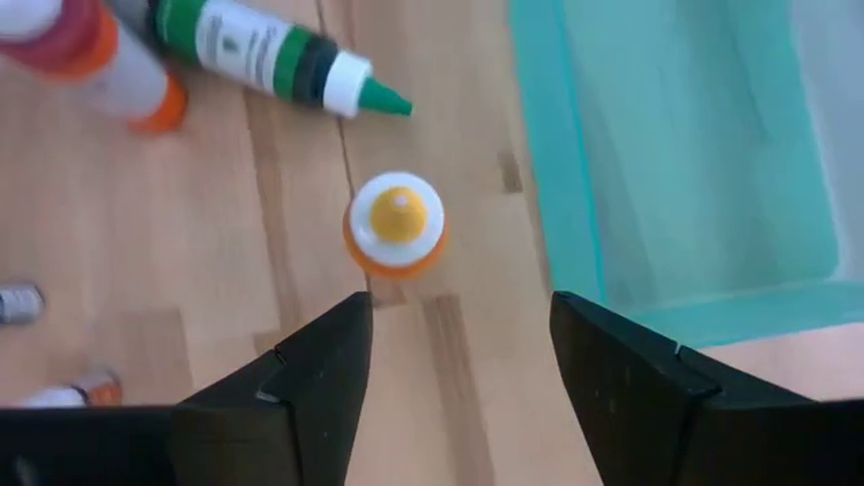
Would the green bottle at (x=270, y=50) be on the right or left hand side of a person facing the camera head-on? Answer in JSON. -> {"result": "right"}
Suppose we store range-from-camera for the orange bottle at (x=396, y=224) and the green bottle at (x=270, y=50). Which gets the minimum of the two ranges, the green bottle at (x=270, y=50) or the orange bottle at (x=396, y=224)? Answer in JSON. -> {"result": "the orange bottle"}
